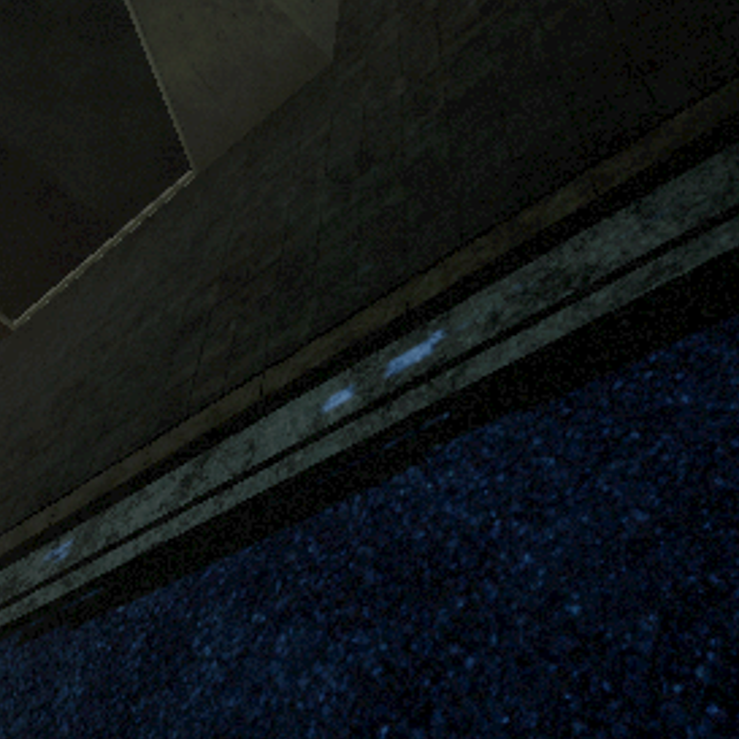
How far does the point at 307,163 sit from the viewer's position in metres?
7.98

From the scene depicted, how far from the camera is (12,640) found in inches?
249

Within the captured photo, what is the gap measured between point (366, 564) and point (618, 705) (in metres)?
1.42

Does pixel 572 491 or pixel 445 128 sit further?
pixel 445 128

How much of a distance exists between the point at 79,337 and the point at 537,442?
22.8ft

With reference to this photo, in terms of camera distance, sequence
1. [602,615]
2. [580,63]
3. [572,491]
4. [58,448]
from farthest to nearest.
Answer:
[58,448]
[580,63]
[572,491]
[602,615]

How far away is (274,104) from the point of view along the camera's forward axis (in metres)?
9.72

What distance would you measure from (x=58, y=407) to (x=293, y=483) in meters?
4.51

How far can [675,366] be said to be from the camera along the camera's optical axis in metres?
3.85

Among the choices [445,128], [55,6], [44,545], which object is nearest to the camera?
[445,128]

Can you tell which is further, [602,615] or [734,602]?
[602,615]

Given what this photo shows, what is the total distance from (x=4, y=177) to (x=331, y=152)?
5.17m

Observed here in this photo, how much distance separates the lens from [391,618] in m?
4.02

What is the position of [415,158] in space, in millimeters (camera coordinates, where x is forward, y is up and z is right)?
(6499, 1581, 306)

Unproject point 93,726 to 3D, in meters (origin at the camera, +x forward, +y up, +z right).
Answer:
(4.98, -2.05, -1.61)

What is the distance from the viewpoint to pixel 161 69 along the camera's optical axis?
939 centimetres

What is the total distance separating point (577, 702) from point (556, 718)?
94 millimetres

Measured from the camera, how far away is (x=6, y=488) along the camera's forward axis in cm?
825

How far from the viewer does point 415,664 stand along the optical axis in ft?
12.4

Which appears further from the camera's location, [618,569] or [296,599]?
[296,599]

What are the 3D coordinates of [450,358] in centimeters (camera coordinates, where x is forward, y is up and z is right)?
(485, 8, 40)

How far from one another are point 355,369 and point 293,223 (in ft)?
7.58

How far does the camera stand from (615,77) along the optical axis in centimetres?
535
